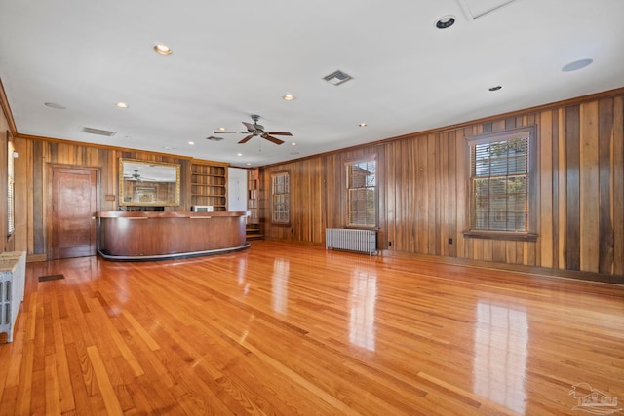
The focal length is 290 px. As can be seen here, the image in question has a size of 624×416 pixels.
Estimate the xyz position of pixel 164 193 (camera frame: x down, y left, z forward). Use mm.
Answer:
(-434, 4384, 8586)

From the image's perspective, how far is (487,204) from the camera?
543 centimetres

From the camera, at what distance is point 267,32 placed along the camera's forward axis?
9.05 feet

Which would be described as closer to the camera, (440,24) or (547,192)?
(440,24)

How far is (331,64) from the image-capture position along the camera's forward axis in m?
3.37

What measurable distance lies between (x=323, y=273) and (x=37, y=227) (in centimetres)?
657

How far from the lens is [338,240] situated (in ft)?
25.4

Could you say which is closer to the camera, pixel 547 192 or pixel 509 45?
pixel 509 45

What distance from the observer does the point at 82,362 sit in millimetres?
2078

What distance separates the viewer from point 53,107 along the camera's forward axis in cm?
465

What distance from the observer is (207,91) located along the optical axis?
13.4 ft

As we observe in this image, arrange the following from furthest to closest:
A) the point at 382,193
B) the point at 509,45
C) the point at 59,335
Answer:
the point at 382,193 > the point at 509,45 > the point at 59,335

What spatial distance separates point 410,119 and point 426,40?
8.62ft

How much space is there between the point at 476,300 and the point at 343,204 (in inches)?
190

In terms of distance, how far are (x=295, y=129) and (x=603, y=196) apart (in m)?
5.21

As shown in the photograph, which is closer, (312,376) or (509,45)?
(312,376)

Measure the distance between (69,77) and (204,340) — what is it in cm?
368

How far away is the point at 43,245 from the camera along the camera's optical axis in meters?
6.57

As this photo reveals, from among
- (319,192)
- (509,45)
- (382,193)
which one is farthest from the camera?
(319,192)

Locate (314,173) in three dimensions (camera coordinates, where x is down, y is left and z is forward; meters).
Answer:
(-1.05, -0.08, 8.93)

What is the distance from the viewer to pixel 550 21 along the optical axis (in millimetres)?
2617

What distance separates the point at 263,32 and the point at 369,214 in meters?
5.40

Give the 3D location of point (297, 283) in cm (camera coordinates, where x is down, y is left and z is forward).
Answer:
(113, 21, 434)
